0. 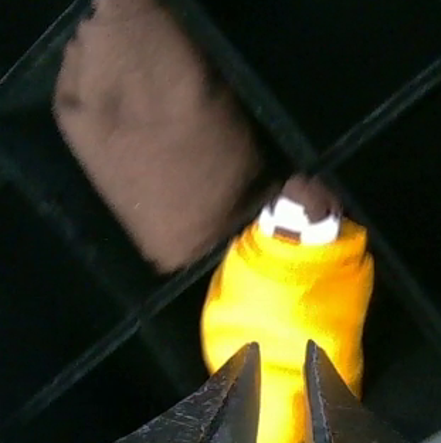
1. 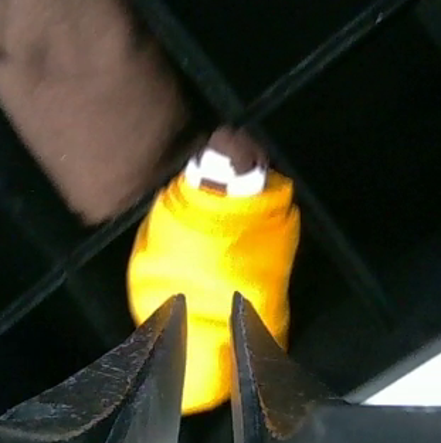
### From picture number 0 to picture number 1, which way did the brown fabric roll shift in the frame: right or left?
left

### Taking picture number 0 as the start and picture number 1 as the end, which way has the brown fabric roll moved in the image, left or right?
left

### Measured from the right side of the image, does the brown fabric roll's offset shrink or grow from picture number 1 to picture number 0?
shrink

